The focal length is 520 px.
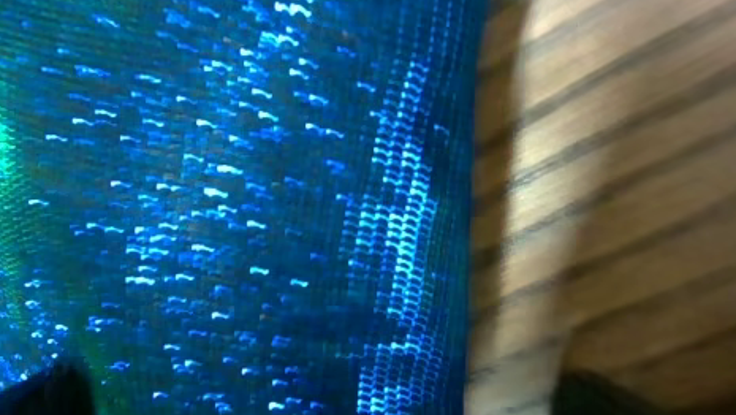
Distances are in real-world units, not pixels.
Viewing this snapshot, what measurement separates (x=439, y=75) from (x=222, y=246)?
0.052 metres

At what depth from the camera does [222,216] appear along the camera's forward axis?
0.098 metres

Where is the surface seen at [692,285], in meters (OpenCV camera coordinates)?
(0.058, 0.014, 0.097)

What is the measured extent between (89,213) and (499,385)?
93mm

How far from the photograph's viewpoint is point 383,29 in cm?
9.2

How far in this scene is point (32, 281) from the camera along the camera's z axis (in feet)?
0.338

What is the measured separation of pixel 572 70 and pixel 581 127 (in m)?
0.010

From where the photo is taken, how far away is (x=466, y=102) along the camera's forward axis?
98mm

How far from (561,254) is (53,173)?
4.05 inches

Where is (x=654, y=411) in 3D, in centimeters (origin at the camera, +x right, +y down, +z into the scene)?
(4.1, 2.9, 7.7)

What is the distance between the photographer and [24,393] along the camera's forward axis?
0.244 ft

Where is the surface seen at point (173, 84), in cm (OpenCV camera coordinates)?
(-3.8, -2.4, 9.7)

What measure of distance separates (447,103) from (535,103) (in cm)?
1.7

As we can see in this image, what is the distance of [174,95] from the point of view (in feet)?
0.321

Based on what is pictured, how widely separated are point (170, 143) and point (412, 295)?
57 millimetres

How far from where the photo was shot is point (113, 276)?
0.101 meters

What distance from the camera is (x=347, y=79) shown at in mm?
94

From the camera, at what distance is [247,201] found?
0.322 feet
